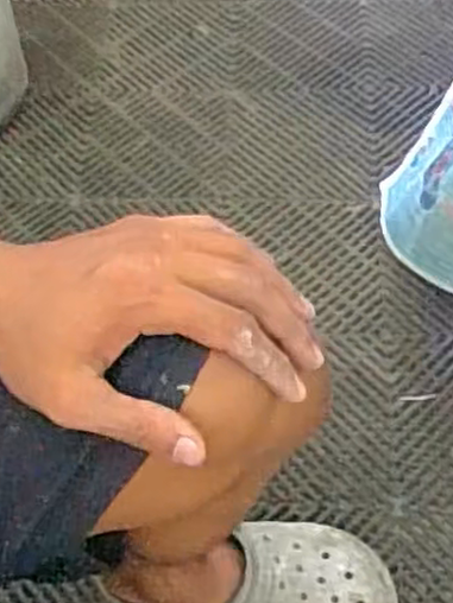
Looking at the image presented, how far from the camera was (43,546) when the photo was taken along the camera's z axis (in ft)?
1.810

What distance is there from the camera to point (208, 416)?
1.323 ft

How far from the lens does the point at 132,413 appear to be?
38.5 cm

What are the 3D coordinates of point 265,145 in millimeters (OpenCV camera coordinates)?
(55, -223, 1177)

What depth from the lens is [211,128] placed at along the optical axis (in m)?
1.192

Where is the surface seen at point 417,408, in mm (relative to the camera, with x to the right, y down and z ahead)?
(213, 118, 947)

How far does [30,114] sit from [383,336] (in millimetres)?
596

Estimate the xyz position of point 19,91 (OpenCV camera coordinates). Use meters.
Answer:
(-0.285, -0.290, 1.132)

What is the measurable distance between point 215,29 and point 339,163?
0.336 metres

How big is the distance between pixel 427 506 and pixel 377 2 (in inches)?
30.63

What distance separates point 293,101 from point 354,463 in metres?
0.549

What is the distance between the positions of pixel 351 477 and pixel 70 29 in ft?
2.693

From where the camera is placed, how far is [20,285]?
0.401 meters

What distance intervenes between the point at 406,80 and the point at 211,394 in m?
0.920

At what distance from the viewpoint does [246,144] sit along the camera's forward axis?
3.874ft

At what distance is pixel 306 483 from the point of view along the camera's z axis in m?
0.901

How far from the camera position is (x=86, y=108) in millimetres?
1211

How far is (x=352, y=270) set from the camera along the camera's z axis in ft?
3.415
